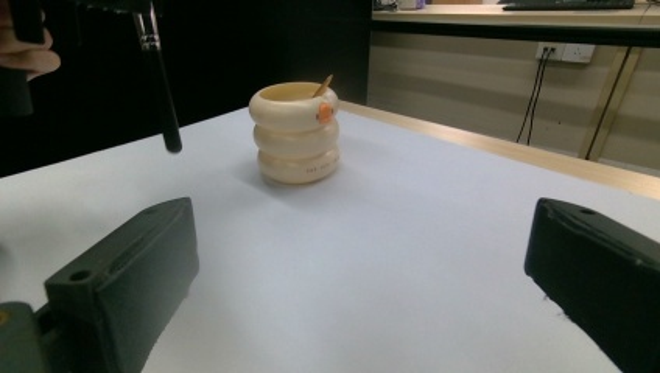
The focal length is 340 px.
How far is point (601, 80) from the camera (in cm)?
118.0
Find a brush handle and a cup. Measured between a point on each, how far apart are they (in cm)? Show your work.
Brush handle: pixel (162, 86), depth: about 23.3 cm
Cup: pixel (298, 135), depth: about 36.7 cm
Gap across the image: about 8.3 cm
Depth gap = 36.7 - 23.3 = 13.4 cm
Distance = sqrt(gap across the image^2 + depth gap^2) = sqrt(8.3^2 + 13.4^2) = 15.8 cm
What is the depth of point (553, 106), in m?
1.299
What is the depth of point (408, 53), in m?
1.610
